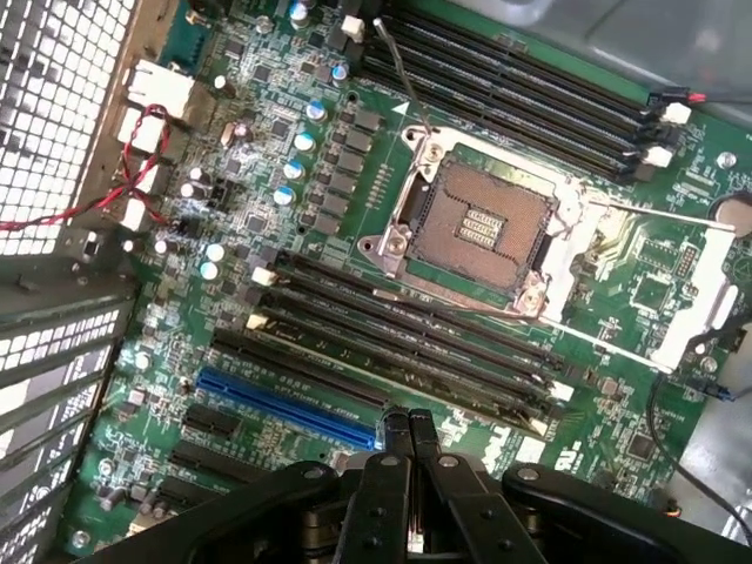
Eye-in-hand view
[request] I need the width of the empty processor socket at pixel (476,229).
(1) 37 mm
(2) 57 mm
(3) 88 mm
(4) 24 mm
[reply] 2
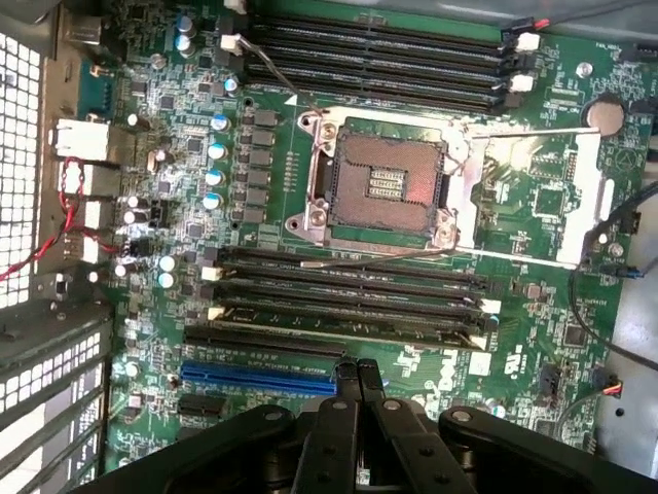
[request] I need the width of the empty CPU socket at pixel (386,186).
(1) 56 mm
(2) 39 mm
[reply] 1
